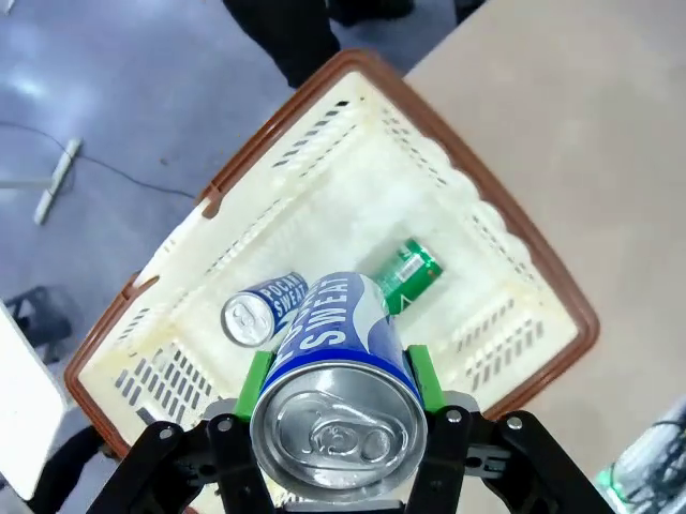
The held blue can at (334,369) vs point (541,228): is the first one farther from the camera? No.
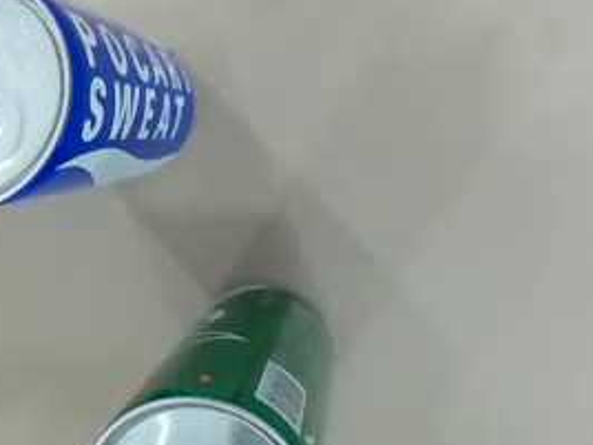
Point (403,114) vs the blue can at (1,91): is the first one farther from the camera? Yes.
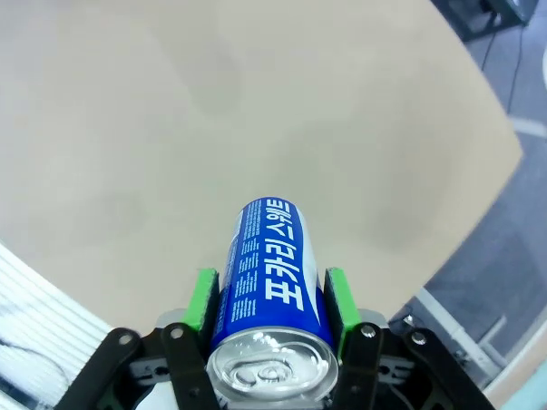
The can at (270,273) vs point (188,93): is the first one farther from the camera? No.
